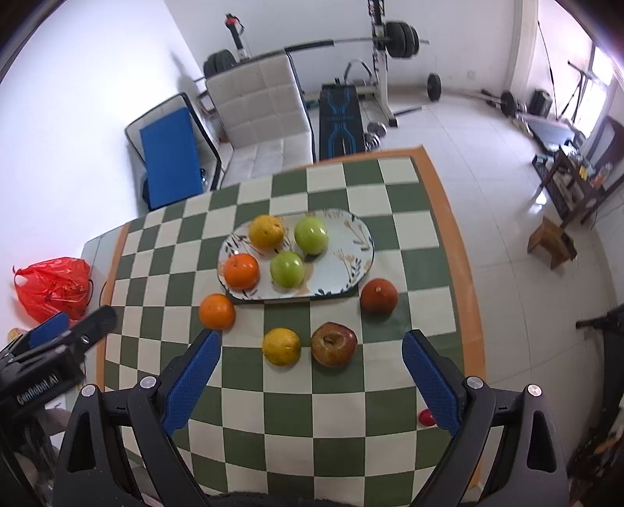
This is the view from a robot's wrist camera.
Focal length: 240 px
Tell me if the spot at (356, 355) is beyond 6 inches from the camera.
1: Yes
2: No
1: Yes
Distance of the spot at (390, 173) from the lens?
1: 11.5 inches
2: 17.7 inches
2: 17.7 inches
Give me the range from the camera to the spot at (202, 261).
1: 6.9 inches
2: 28.9 inches
3: 11.2 inches
4: 17.9 inches
4: 17.9 inches
How far away does the spot at (399, 374) sit from the point where this was shot?
1: 5.6 inches
2: 12.2 inches
3: 2.6 inches
2: 12.2 inches
Could you estimate how far the spot at (290, 274) is from the camera?
1: 25.6 inches
2: 13.9 inches
3: 7.5 inches
2: 13.9 inches
How distant is the spot at (179, 120) from the spot at (399, 374)?
1: 110.9 inches
2: 29.2 inches
3: 45.5 inches
4: 71.1 inches
3: 45.5 inches
how far away is the spot at (361, 388) from the camera in this shot
1: 18.9 inches
2: 12.3 inches
2: 12.3 inches
